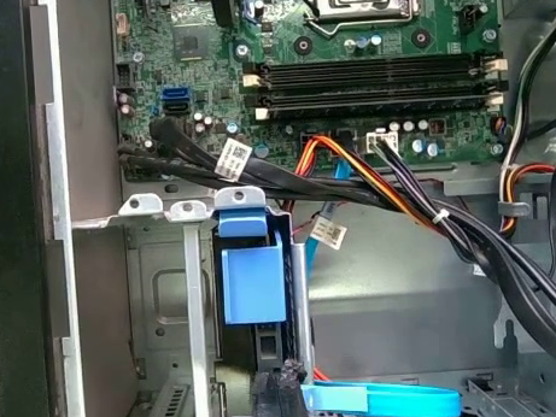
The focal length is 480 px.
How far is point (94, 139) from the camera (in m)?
0.249
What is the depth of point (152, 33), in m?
0.303
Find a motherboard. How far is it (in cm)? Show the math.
Location: (274, 29)
Edge pixels: (115, 39), (498, 39)
Size in pixels = 498 − 115 = 383 px
Real size ≈ 24.4 cm
Depth = focal length × real size ÷ size in pixels = 480 × 24.4 ÷ 383 = 30.6 cm
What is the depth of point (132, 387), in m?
0.299
